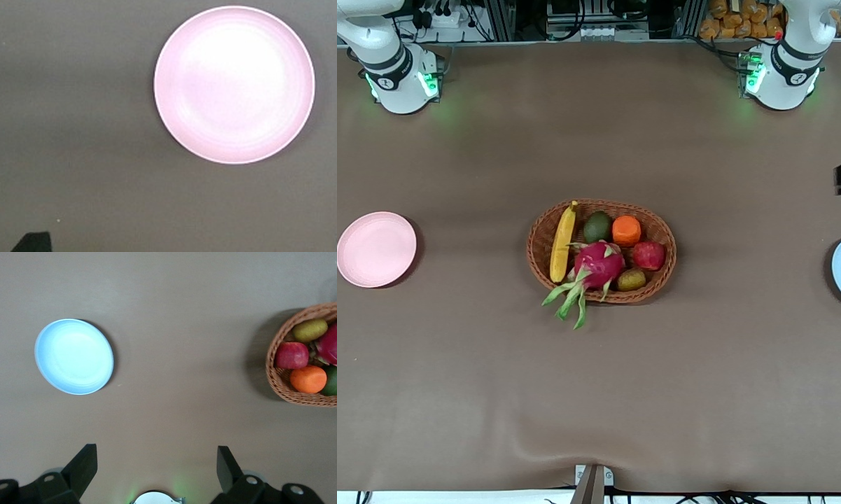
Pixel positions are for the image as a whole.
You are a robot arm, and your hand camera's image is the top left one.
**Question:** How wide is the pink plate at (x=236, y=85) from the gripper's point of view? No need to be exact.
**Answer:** Roughly 20 cm

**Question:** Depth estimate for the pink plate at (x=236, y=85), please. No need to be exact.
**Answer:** Roughly 61 cm

